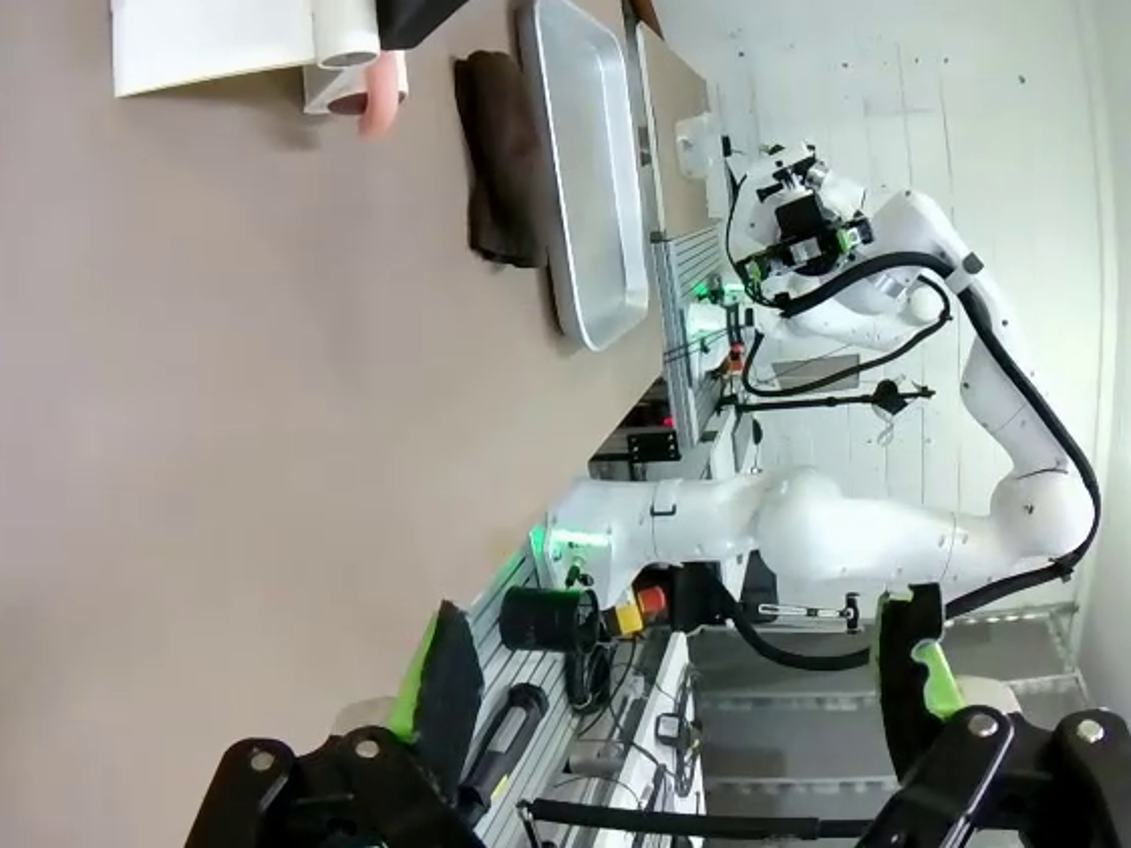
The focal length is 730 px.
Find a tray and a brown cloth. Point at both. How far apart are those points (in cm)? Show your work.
Tray: at (572, 57), depth ≈ 75.3 cm
Brown cloth: at (510, 198), depth ≈ 53.0 cm
Difference across the image ≈ 22.1 cm
Depth difference = 75.3 − 53.0 = 22.3 cm
Distance = √(difference across the image² + depth difference²) = √(22.1² + 22.3²) = 31.4 cm
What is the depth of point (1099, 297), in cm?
313.5
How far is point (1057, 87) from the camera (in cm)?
298.7
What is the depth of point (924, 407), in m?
3.454
